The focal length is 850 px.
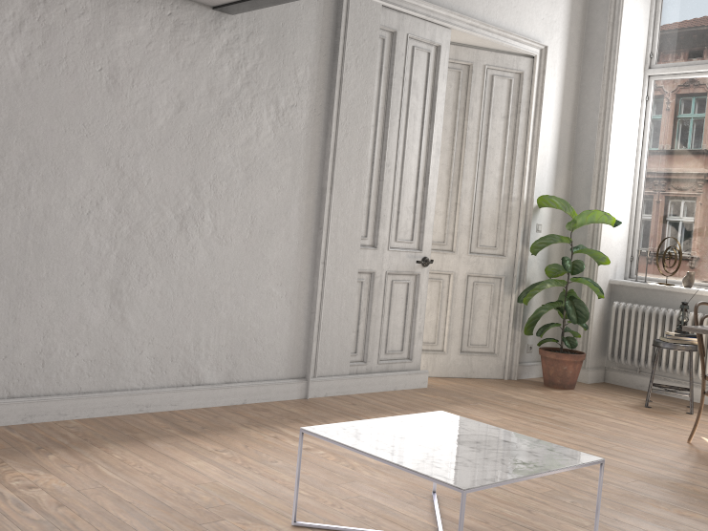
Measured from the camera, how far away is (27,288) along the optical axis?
4496 millimetres

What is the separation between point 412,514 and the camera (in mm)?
3676

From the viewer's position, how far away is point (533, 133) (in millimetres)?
7370

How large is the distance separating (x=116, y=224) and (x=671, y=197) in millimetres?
5099

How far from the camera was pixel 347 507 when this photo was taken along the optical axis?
12.1ft

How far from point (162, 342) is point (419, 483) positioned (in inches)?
72.9

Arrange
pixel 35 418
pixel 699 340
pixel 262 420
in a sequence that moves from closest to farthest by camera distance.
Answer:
pixel 35 418 < pixel 262 420 < pixel 699 340

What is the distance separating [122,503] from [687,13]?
6.55m

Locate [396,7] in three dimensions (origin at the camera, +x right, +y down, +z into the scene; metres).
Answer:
(0.31, -1.88, 6.12)

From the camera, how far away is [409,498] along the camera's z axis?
3.89m

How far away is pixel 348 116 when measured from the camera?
5920 millimetres

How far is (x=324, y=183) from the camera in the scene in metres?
5.80

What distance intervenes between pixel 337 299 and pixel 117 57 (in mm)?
2270

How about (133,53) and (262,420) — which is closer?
(133,53)

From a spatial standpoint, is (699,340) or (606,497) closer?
(606,497)

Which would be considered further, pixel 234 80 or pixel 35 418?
pixel 234 80

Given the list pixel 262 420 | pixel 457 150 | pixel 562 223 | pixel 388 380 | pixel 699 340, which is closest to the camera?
pixel 262 420

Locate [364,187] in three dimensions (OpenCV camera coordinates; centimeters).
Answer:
(8, -56, 609)

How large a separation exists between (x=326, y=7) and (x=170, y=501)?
3.53 meters

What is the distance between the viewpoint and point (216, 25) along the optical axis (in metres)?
5.13

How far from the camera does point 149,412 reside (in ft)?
16.5

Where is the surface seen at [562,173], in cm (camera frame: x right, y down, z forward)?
(190, -84, 773)

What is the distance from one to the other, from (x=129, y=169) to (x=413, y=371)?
283cm
